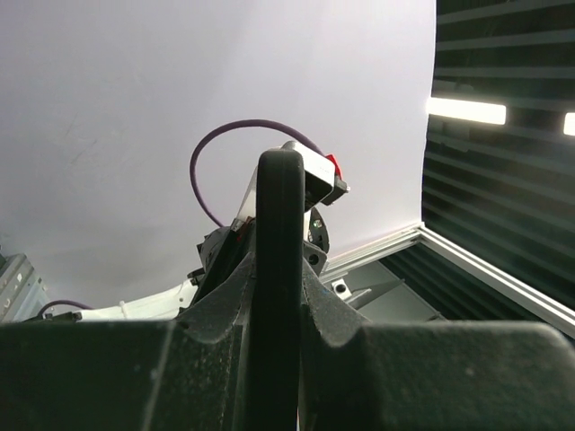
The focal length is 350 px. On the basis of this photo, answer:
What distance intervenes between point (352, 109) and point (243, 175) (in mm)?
280

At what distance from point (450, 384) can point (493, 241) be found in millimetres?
3363

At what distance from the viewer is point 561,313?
0.675 meters

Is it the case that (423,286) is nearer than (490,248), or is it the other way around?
(490,248)

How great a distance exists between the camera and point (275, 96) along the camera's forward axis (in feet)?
2.334

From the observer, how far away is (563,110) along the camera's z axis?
224.6 centimetres

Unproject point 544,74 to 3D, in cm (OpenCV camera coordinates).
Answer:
(173.3, -94.5, 228.8)

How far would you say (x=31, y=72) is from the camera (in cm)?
57.6

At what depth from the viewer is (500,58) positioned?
8.262ft

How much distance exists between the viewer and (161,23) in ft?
1.971

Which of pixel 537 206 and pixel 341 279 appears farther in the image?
pixel 537 206

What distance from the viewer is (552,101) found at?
7.512 ft

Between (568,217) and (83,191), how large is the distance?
287.5 cm

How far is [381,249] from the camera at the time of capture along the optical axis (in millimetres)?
956

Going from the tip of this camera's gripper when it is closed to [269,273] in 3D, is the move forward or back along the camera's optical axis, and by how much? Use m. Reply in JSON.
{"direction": "back", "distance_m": 0.054}

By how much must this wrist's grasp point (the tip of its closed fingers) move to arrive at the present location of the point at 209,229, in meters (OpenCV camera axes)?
(-0.159, 0.007, 0.649)

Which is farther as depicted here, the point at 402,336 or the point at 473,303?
the point at 473,303

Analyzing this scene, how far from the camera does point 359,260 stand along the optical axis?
3.122 ft

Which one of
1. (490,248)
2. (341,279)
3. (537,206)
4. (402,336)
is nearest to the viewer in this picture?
(402,336)

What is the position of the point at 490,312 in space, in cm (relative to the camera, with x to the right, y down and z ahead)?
(177.8, 79.2, 294.6)

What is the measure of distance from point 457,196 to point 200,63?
3.040 meters

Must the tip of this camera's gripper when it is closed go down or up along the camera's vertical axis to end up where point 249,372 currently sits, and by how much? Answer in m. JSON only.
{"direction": "down", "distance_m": 0.021}

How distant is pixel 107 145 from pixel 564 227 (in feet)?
9.433

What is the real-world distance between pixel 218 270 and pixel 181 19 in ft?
1.765

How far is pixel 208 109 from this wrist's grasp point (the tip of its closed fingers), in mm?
598

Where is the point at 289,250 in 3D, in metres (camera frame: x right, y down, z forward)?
(0.002, 0.009, 0.096)

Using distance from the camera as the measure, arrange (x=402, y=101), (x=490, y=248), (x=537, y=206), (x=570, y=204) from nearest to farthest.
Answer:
1. (x=402, y=101)
2. (x=570, y=204)
3. (x=537, y=206)
4. (x=490, y=248)
